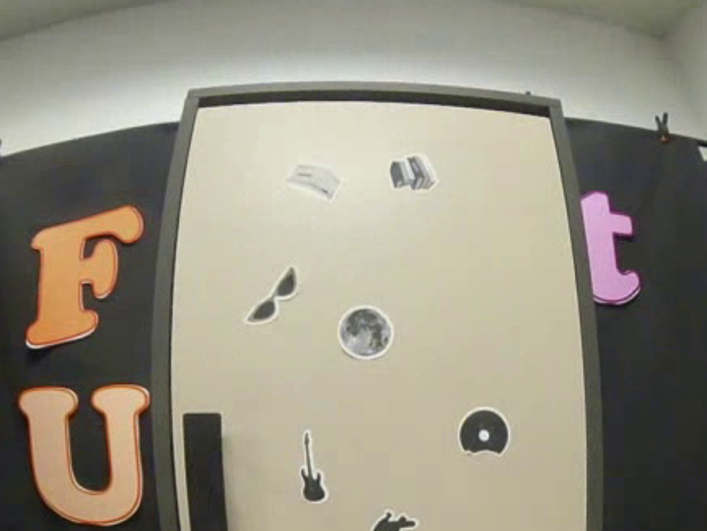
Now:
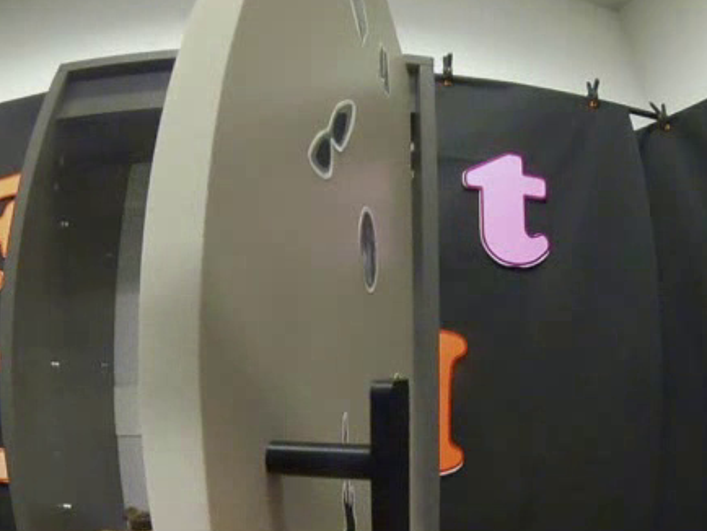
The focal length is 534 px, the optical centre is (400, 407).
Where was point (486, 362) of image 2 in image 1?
hidden
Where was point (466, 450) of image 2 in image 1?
hidden
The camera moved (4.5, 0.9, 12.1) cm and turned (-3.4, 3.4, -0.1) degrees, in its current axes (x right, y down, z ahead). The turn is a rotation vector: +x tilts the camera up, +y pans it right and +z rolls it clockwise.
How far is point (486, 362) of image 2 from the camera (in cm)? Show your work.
Match in image 1: hidden, so can't triangulate
Estimated depth ≈ 95.7 cm
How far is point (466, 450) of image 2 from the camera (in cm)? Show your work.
Match in image 1: hidden, so can't triangulate
Estimated depth ≈ 96.7 cm
